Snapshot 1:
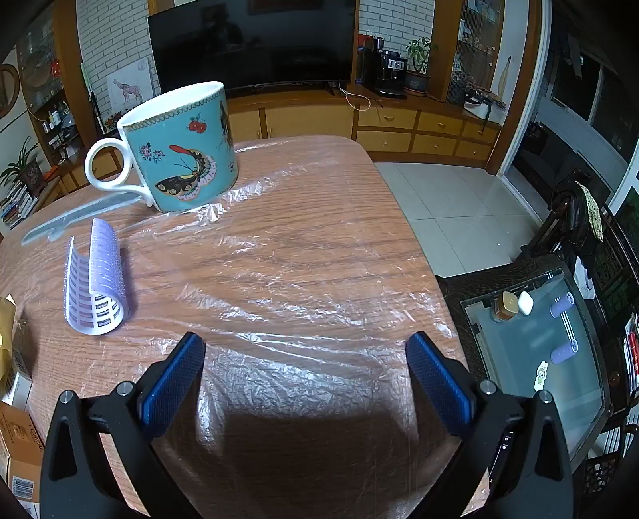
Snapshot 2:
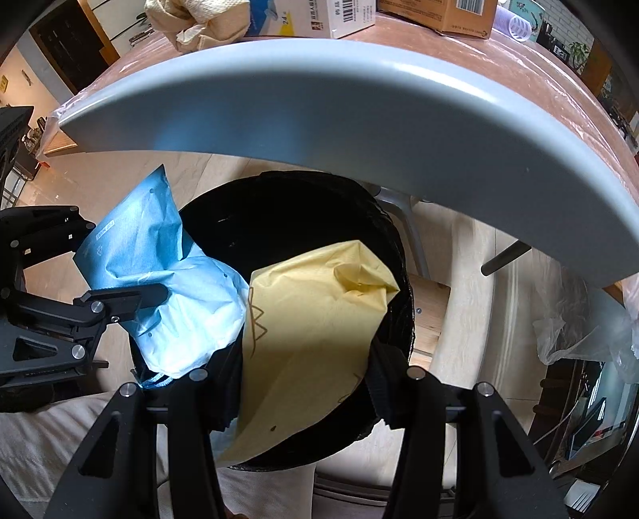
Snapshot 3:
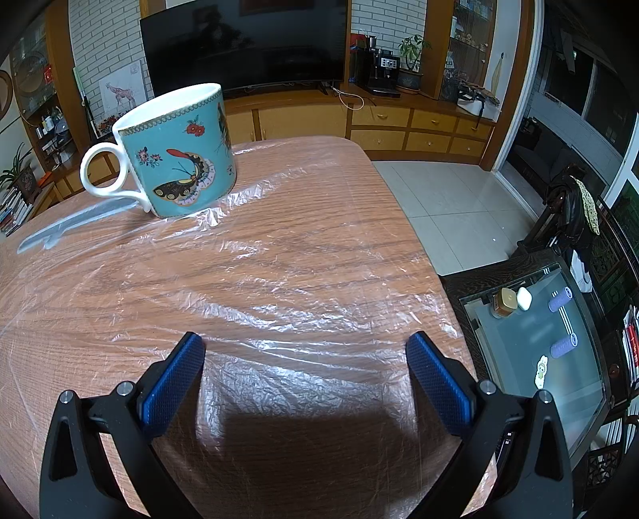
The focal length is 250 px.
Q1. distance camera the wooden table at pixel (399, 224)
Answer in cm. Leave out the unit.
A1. 15.8

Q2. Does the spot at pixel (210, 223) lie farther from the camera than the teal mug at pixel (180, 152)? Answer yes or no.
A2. yes

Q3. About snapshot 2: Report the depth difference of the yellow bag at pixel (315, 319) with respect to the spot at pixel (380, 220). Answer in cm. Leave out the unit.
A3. -8.0

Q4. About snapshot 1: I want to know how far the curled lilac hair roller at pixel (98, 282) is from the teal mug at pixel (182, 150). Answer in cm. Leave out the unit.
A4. 9.6

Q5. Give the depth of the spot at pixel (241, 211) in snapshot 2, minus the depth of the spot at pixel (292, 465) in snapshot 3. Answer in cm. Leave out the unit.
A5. 14.7

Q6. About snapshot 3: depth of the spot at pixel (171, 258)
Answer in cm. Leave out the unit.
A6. 14.1

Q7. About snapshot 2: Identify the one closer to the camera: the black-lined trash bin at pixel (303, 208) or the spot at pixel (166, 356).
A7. spot at pixel (166, 356)

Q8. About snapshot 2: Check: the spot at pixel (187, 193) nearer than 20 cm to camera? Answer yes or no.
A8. no

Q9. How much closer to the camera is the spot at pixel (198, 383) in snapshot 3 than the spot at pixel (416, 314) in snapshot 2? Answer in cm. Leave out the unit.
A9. 28.2

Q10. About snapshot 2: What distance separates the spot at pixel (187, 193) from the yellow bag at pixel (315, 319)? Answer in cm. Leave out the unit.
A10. 51.1

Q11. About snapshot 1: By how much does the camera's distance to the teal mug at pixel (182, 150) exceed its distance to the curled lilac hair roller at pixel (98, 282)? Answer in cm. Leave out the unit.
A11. 3.4

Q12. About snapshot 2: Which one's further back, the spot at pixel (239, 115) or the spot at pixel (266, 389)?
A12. spot at pixel (266, 389)

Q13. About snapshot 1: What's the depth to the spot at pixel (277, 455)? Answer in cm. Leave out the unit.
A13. 8.2

